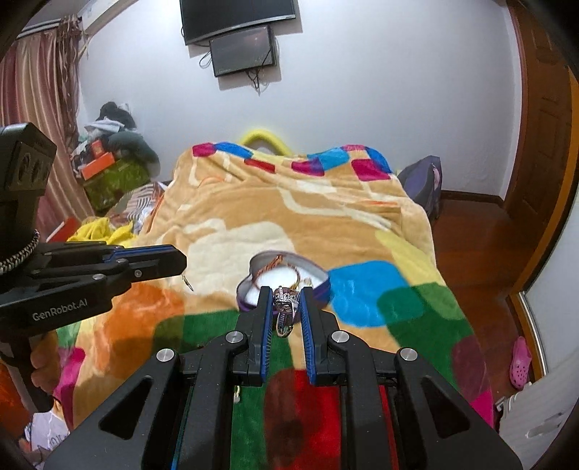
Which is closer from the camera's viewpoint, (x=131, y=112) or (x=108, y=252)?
(x=108, y=252)

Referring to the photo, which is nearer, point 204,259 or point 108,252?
point 108,252

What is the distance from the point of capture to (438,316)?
199 millimetres

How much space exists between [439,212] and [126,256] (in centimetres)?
169.5

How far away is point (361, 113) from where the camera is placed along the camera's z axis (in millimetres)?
1167

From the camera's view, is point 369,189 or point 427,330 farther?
point 369,189

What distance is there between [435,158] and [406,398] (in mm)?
1452

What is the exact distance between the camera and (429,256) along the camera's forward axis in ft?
1.35

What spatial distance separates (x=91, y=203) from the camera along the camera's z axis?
4.413ft

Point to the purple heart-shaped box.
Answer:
(321, 289)

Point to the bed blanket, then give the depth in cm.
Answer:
(253, 217), 38.1 cm

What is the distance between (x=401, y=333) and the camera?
0.19 meters

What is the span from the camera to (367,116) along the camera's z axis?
46.07 inches

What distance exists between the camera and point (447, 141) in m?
1.12

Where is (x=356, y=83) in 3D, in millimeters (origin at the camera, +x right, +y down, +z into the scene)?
(445, -931, 1050)

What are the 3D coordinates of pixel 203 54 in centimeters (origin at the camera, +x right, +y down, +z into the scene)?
(-51.6, -120.7, 102.3)

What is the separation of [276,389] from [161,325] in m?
0.15

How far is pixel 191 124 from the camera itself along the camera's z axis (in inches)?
53.61

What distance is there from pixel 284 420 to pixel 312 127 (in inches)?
56.86
